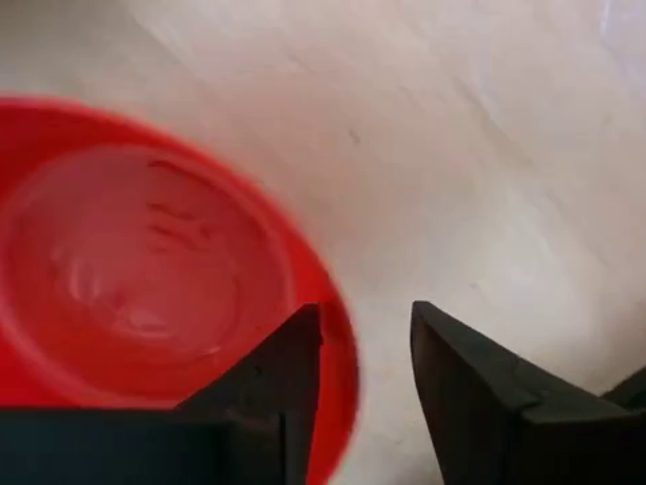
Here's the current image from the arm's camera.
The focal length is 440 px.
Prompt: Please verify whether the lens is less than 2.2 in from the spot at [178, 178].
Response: Nope.

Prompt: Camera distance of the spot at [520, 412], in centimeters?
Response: 5.8 cm, roughly.

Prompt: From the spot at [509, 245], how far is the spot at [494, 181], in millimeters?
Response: Around 21 mm.

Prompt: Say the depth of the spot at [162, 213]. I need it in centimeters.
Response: Approximately 12.6 cm.

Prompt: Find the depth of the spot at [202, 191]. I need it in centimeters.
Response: About 12.5 cm.

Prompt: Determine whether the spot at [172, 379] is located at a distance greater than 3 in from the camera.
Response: Yep.

